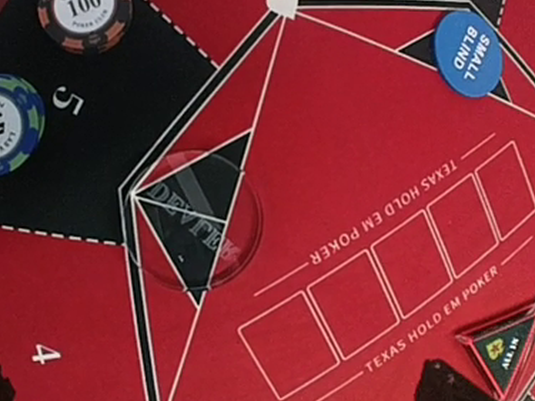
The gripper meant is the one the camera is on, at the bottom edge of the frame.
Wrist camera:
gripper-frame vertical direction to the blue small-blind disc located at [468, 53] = up
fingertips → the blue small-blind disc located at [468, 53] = 0.222 m
